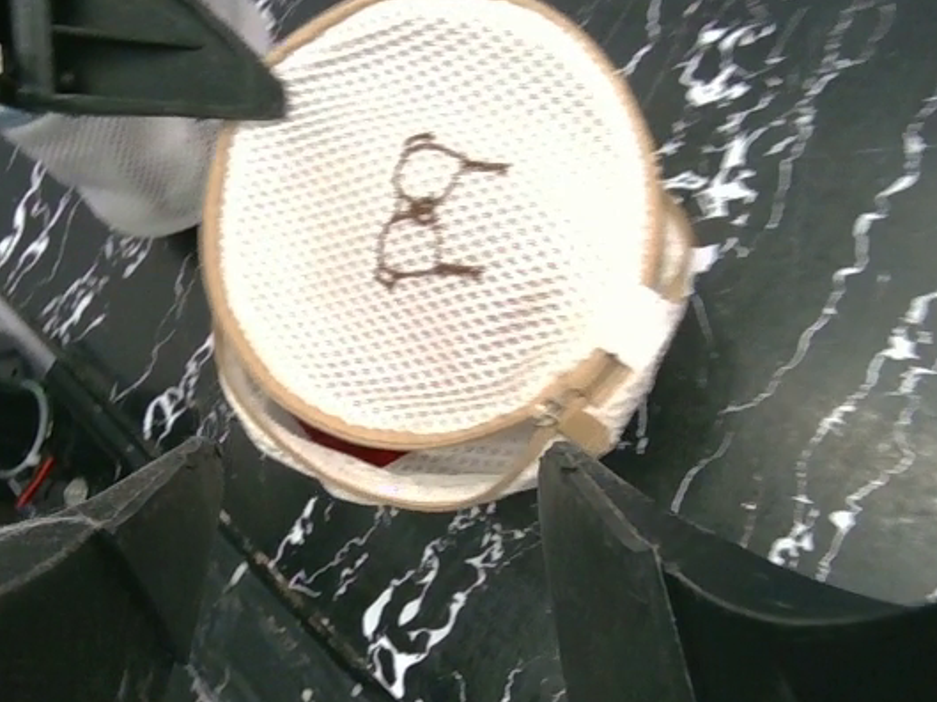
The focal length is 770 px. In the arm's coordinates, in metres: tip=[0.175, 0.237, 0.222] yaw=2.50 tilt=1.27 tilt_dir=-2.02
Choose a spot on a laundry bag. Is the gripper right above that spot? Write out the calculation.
Laundry bag: at (449, 233)
Where the gripper would land: (647, 549)
Offset right in the image ≈ -0.022 m
Offset up in the image ≈ 0.093 m
Image right, in the arm's axes = (cos(yaw), sin(yaw)) = (cos(2.50), sin(2.50)) = (-0.801, 0.598)
Image up, in the arm's axes = (-sin(yaw), cos(yaw)) = (-0.598, -0.801)
Move = offset right * image right + offset up * image up = -0.022 * (-0.801, 0.598) + 0.093 * (-0.598, -0.801) = (-0.038, -0.088) m
New position = tip + move = (0.175, 0.237) + (-0.038, -0.088) = (0.137, 0.149) m
Distance to move = sqrt((-0.038)^2 + (-0.088)^2) = 0.096 m
Lined up (within 0.02 m)? 0.096 >= 0.02, so no
